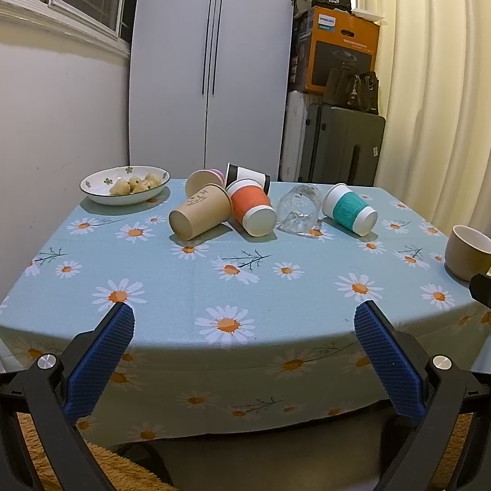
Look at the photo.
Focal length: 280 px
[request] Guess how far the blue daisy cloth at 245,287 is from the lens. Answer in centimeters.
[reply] 33.7 centimeters
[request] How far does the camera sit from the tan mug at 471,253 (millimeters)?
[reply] 331 millimeters
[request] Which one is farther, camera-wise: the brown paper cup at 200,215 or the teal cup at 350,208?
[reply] The teal cup
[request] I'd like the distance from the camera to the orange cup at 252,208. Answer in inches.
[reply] 16.9 inches
